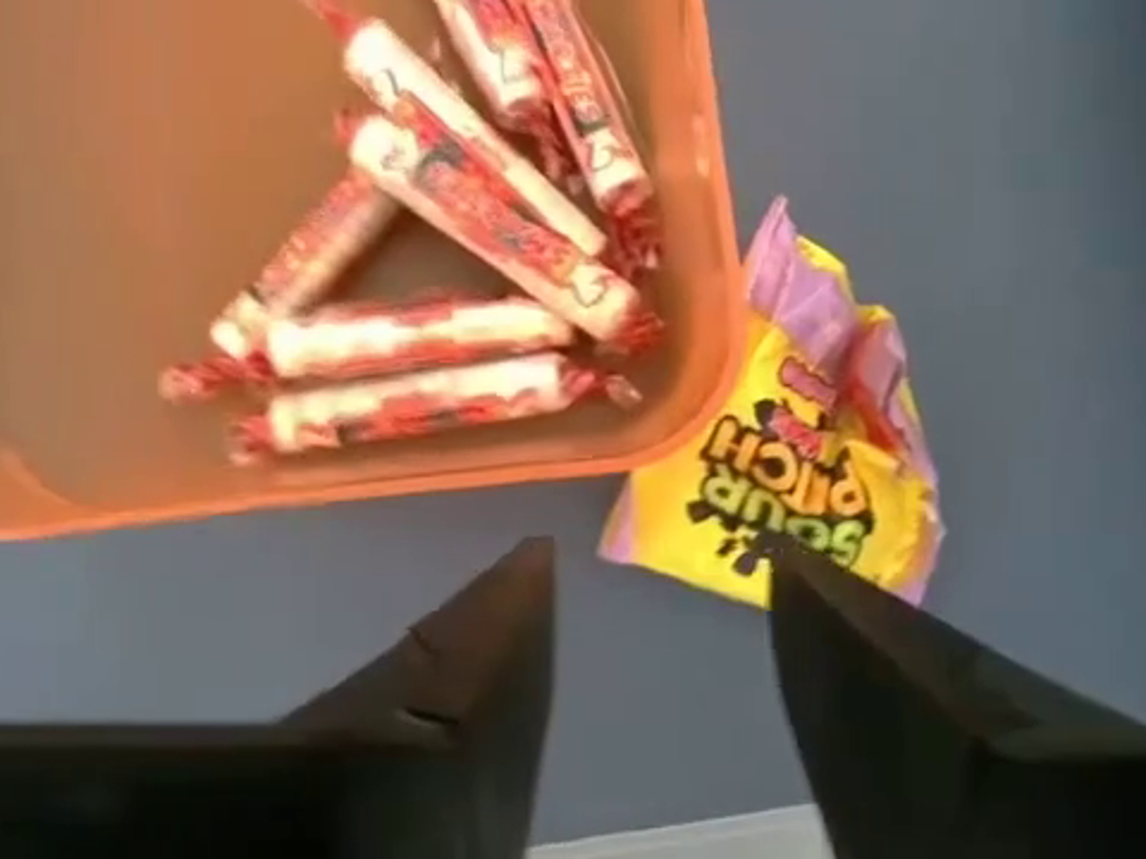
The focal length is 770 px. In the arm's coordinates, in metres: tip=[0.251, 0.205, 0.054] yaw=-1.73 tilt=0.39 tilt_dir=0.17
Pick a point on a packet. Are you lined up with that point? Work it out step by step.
Packet: pixel (808, 466)
Where the gripper would land: (680, 529)
Gap right in the image ≈ 0.023 m
Gap up in the image ≈ 0.012 m
Image right, in the arm's axes = (cos(yaw), sin(yaw)) = (cos(-1.73), sin(-1.73)) = (-0.159, -0.987)
Image up, in the arm's axes = (-sin(yaw), cos(yaw)) = (0.987, -0.159)
Move = gap right * image right + gap up * image up = 0.023 * (-0.159, -0.987) + 0.012 * (0.987, -0.159) = (0.008, -0.025) m
Target = tip + move = (0.251, 0.205) + (0.008, -0.025) = (0.259, 0.180) m
Distance to move = sqrt(0.008^2 + (-0.025)^2) = 0.026 m
Lined up (within 0.02 m)? 0.026 >= 0.02, so no
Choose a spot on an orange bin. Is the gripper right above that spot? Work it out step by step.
Orange bin: pixel (91, 156)
Where the gripper would land: (680, 529)
Gap right in the image ≈ -0.119 m
Gap up in the image ≈ 0.074 m
Image right, in the arm's axes = (cos(yaw), sin(yaw)) = (cos(-1.73), sin(-1.73)) = (-0.159, -0.987)
Image up, in the arm's axes = (-sin(yaw), cos(yaw)) = (0.987, -0.159)
Move = gap right * image right + gap up * image up = -0.119 * (-0.159, -0.987) + 0.074 * (0.987, -0.159) = (0.092, 0.106) m
Target = tip + move = (0.251, 0.205) + (0.092, 0.106) = (0.343, 0.311) m
Distance to move = sqrt(0.092^2 + 0.106^2) = 0.140 m
Lined up (within 0.02 m)? 0.140 >= 0.02, so no
